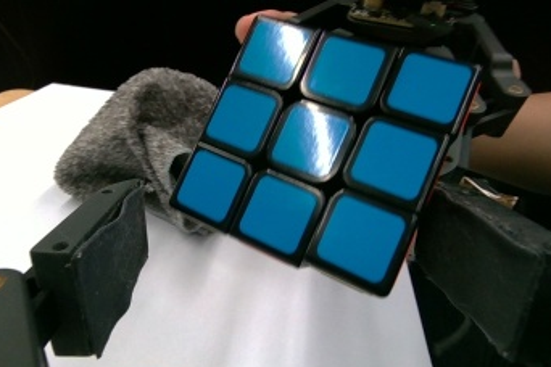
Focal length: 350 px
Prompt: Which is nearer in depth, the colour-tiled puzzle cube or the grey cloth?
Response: colour-tiled puzzle cube

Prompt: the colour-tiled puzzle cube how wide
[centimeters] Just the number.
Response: 6.4

